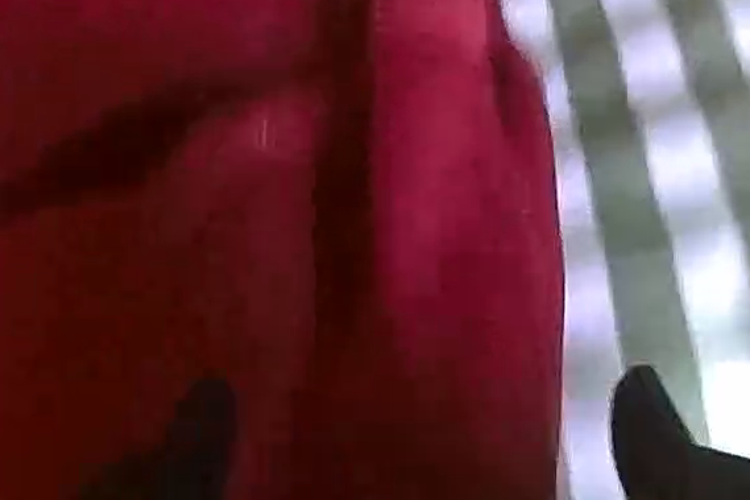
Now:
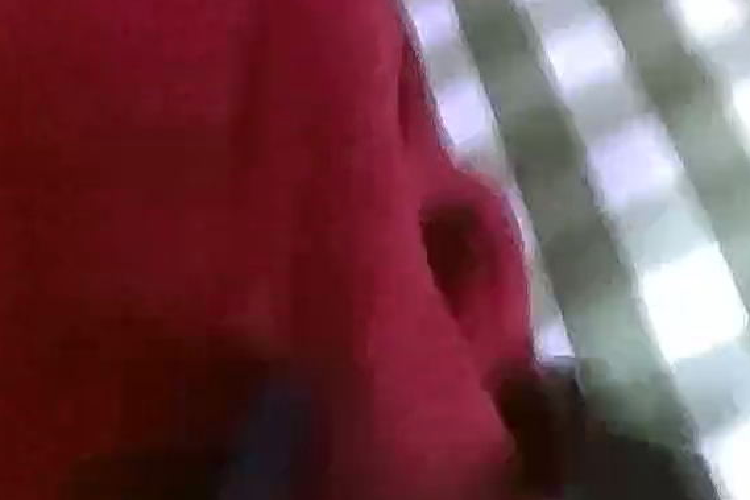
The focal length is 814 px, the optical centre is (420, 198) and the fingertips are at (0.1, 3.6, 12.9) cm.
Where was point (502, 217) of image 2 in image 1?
[551, 84]
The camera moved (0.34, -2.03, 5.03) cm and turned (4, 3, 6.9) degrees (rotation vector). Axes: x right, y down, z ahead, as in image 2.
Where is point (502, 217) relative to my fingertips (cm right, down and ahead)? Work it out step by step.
Match in image 1: (551, 84)
Lens distortion: small
With the camera's turn undone = (551, 84) rotated by (-4, -3, -6.9) degrees = (496, 130)
Shift in y = 130 - 217 = -87 px
Pixels from centre = 130 - 198 = -68 px
Depth = (focal length * move down - pixels from centre * move ahead) / shift = (814 * (-2.03) - (-68) * 5.03) / (-87) = (-1652.42 - (-342.04)) / (-87) = -1310.38 / (-87) = 15.1 cm
Right of the camera = (x - centre x) * depth / focal length = (502 - 420) * 15.1 / 814 = 1.5 cm
Down from the camera = (y - centre y) * depth / focal length = (217 - 198) * 15.1 / 814 = 0.4 cm
From the fingertips = (right, down, depth) - fingertips = (1.5, 0.4, 15.1) - (0.1, 3.6, 12.9) = (1.4, -3.2, 2.2) cm
Would closing now pinch that exact spot? no
